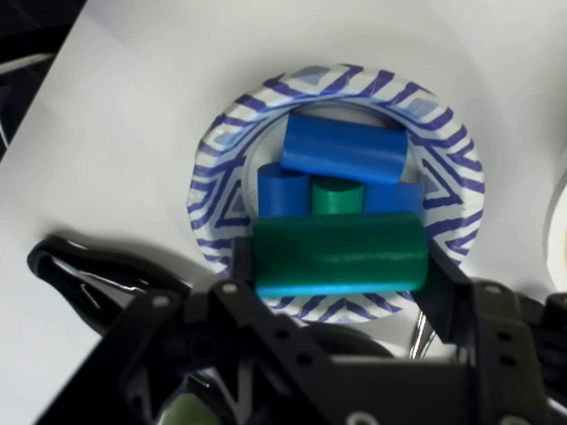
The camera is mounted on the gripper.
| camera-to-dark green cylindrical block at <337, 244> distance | 159 mm |
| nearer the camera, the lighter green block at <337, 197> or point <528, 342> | point <528, 342> |
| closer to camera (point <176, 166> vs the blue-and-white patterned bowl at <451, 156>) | the blue-and-white patterned bowl at <451, 156> |
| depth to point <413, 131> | 222 mm |
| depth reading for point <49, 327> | 338 mm |
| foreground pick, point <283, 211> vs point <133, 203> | point <283, 211> |
